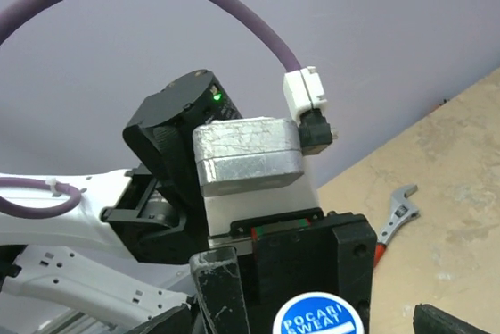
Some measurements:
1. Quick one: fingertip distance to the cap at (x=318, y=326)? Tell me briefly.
Measured at the fingertips, my distance to the cap at (x=318, y=326) is 2.9 cm.
